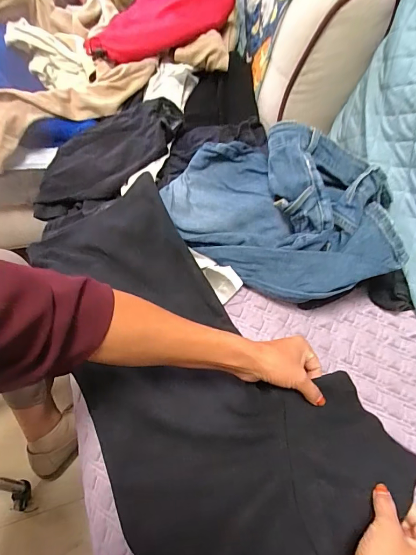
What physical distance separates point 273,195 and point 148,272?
22.6 centimetres

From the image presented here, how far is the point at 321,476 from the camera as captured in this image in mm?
388

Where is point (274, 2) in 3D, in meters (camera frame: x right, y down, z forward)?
(0.125, -0.510, 0.763)

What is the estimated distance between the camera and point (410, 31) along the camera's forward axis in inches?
24.17

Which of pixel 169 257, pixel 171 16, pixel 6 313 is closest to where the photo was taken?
pixel 6 313

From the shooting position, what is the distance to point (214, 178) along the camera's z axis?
607 millimetres

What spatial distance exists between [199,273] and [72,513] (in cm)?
60.9

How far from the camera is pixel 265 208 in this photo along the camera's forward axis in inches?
22.22

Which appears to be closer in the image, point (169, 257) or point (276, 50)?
point (169, 257)

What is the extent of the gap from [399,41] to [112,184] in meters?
0.52

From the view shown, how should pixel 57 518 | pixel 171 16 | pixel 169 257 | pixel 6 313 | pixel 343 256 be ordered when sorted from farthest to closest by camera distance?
1. pixel 171 16
2. pixel 57 518
3. pixel 169 257
4. pixel 343 256
5. pixel 6 313

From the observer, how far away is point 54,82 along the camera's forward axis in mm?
861

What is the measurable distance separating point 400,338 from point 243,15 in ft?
2.66

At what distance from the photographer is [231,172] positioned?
604 mm

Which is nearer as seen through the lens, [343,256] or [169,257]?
[343,256]

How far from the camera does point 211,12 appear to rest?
0.84m

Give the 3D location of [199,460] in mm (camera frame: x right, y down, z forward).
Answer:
(-12, 231, 410)

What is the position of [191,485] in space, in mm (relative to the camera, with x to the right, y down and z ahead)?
(-20, 255, 394)

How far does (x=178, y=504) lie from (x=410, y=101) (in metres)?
0.68

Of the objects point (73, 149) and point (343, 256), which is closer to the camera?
point (343, 256)

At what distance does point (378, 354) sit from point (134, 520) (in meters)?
0.41

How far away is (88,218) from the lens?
65.0 cm

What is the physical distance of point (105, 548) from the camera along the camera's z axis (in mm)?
388
